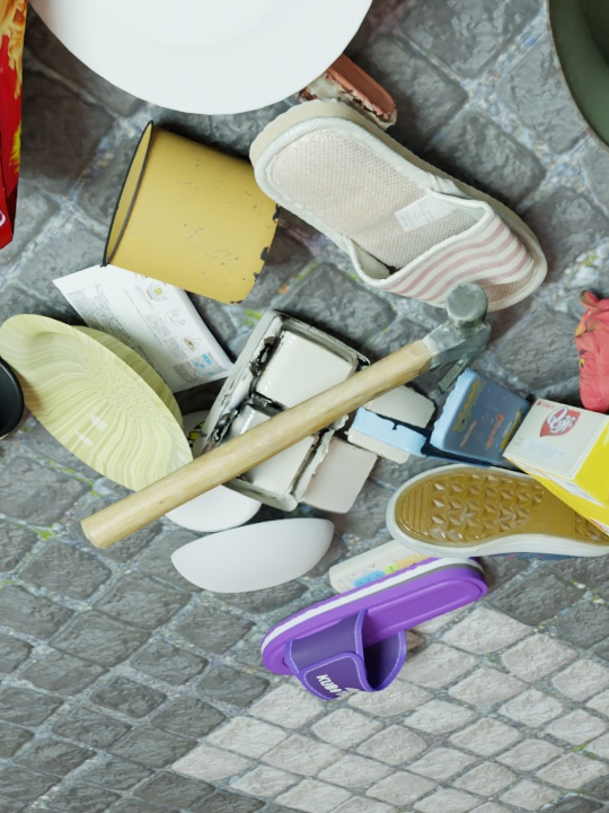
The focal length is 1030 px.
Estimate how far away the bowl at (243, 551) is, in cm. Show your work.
Edges: (172, 563), (334, 530)
True span parallel to the image plane ≈ 15.3 cm
Apparent span = √((334 - 172)² + (563 - 530)²) = 165 px
Distance = focal length · true span / apparent span = 1030 · 15.3 / 165 = 95.5 cm
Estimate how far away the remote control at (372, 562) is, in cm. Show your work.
Edges: (335, 592), (425, 555)
True span parallel to the image plane ≈ 9.9 cm
Apparent span = √((425 - 335)² + (592 - 555)²) = 97 px
Distance = focal length · true span / apparent span = 1030 · 9.9 / 97 = 105.1 cm
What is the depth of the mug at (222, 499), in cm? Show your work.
Edges: (206, 410), (206, 532)
True span parallel to the image plane ≈ 10.6 cm
Apparent span = 532 - 410 = 122 px
Distance = focal length · true span / apparent span = 1030 · 10.6 / 122 = 89.5 cm
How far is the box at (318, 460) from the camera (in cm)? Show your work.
Edges: (237, 358), (412, 455)
True span parallel to the image plane ≈ 16.5 cm
Apparent span = √((412 - 237)² + (455 - 358)²) = 200 px
Distance = focal length · true span / apparent span = 1030 · 16.5 / 200 = 85.0 cm
